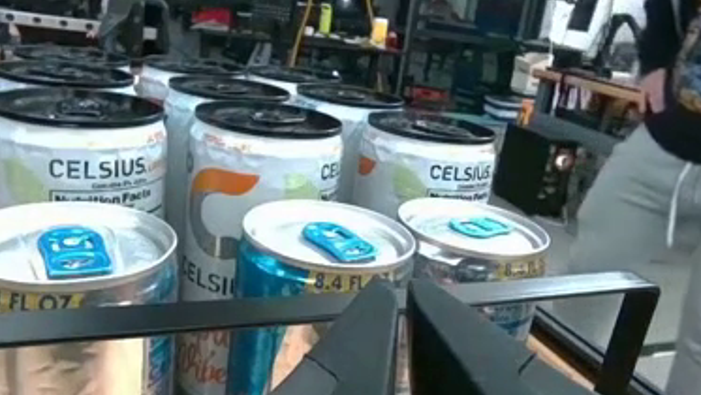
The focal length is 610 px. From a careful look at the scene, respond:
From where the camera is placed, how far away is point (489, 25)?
450.8 centimetres

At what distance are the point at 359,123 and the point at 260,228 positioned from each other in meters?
0.07

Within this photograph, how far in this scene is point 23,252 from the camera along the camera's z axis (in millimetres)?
155

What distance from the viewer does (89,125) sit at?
183mm

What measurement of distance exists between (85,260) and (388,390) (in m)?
0.11

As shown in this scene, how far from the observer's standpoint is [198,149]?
0.21m

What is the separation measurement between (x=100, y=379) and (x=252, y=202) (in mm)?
78

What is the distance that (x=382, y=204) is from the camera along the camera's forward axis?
229 mm

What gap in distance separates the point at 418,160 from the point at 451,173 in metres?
0.01

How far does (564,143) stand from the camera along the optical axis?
3.51 meters

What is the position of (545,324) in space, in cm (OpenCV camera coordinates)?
(15.5, 10.0, 48.1)

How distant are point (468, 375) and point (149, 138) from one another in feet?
0.50

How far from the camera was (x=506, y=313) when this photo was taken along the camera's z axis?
0.19 meters

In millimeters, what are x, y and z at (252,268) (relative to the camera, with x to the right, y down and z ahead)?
(-28, 20, 177)

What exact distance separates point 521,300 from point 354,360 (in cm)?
12.1

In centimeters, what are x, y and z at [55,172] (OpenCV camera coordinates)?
(-8.7, -0.7, 18.1)

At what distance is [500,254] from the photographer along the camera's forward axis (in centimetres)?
19.7

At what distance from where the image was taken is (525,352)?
0.08m
